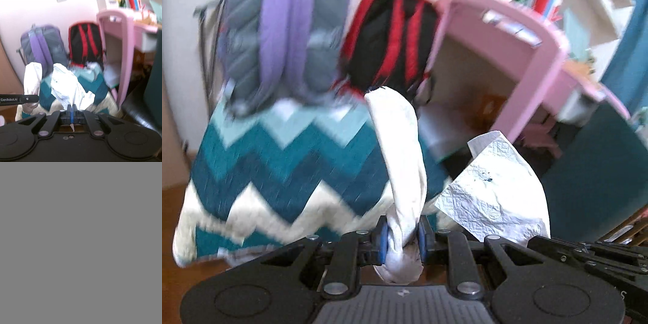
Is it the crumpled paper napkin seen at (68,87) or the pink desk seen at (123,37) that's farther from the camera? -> The pink desk
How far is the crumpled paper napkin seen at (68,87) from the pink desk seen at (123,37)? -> Around 33.7 centimeters
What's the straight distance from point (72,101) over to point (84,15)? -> Around 75.2 centimeters
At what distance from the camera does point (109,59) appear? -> Around 87.0 centimeters
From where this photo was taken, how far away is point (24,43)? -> Around 53.4 centimeters
